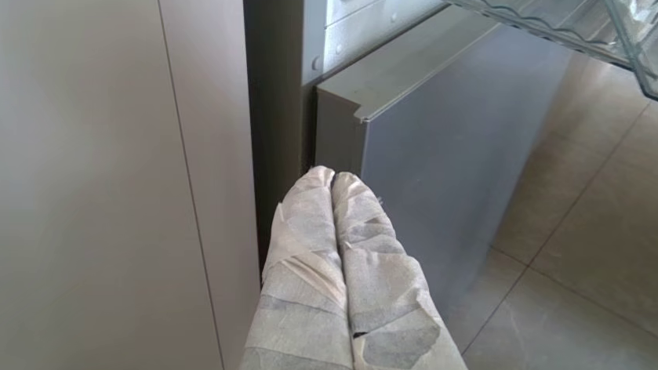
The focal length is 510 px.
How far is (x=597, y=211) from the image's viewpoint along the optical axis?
1472 millimetres

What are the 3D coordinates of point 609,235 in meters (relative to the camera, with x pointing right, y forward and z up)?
(0.735, 1.411, -0.136)

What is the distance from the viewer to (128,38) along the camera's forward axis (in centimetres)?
29.4

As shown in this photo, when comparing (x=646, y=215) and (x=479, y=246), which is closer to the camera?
(x=479, y=246)

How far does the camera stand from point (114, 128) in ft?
1.03

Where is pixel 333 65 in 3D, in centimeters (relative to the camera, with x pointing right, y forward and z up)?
(0.2, 44.2, 10.0)

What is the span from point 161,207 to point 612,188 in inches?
58.42

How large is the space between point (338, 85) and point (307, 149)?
6.8 centimetres

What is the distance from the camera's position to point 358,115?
390mm

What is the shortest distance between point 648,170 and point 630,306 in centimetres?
52.3

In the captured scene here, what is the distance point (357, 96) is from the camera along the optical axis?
1.337 ft

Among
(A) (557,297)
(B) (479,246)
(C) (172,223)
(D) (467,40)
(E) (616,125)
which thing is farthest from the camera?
(E) (616,125)

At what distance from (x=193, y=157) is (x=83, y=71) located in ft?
0.39

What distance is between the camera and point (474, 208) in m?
0.82

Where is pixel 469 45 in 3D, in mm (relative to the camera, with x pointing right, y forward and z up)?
(124, 482, 124)

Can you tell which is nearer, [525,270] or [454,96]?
[454,96]

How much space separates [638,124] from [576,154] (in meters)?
0.29

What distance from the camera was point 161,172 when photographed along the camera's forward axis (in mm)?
365

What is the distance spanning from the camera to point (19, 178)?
0.28 m

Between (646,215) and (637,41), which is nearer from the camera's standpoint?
(637,41)

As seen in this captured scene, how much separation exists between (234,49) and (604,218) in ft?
4.48

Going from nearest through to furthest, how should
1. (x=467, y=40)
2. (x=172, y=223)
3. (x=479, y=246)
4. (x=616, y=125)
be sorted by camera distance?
(x=172, y=223)
(x=467, y=40)
(x=479, y=246)
(x=616, y=125)

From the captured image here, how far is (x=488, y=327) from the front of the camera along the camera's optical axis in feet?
3.90
